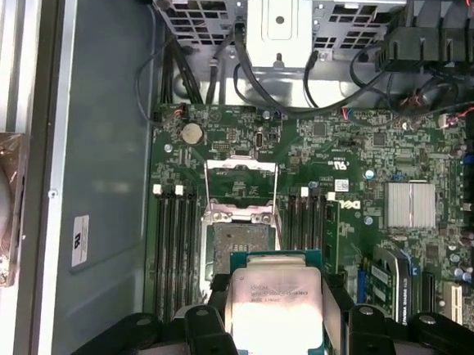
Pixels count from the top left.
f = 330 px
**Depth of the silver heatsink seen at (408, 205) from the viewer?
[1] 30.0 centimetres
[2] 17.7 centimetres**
1

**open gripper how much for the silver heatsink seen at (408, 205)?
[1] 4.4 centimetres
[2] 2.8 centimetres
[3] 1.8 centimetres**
1

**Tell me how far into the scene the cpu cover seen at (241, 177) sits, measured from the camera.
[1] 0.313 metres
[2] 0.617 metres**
1

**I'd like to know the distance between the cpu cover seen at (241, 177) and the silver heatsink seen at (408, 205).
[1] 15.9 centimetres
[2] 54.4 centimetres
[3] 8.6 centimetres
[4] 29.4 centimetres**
1

